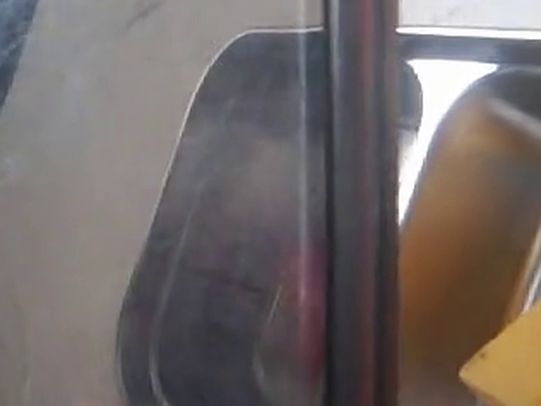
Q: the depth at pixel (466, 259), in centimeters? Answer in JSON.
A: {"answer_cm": 26.0}
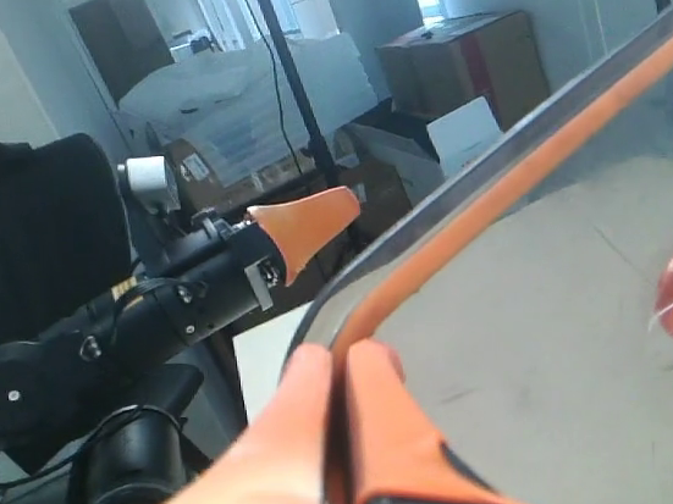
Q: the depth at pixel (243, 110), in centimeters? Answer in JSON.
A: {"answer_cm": 199.3}
